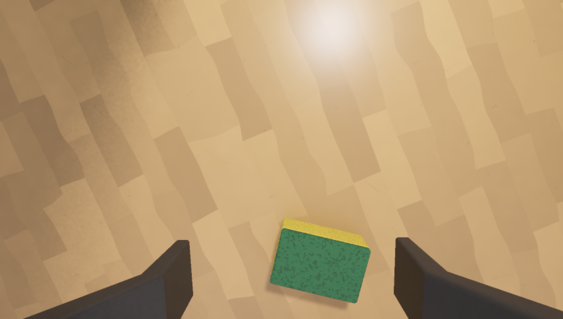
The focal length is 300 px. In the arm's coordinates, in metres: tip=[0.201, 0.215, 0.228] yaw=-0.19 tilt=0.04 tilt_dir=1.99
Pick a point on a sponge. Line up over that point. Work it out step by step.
Sponge: pixel (320, 260)
Going straight down, the gripper lands at: (294, 171)
Gap right in the picture ≈ 0.024 m
Gap up in the picture ≈ -0.084 m
Picture right, in the arm's axes = (cos(yaw), sin(yaw)) = (cos(-0.19), sin(-0.19)) = (0.982, -0.189)
Picture up, in the arm's axes = (-sin(yaw), cos(yaw)) = (0.189, 0.982)
Move = gap right · picture right + gap up · picture up = 0.024 · (0.982, -0.189) + (-0.084) · (0.189, 0.982) = (0.008, -0.087) m
New position = tip + move = (0.201, 0.215) + (0.008, -0.087) = (0.209, 0.128) m
Length of the move = √(0.008² + (-0.087)²) = 0.087 m
Lined up before the move (within 0.02 m)? 0.087 ≥ 0.02, so no
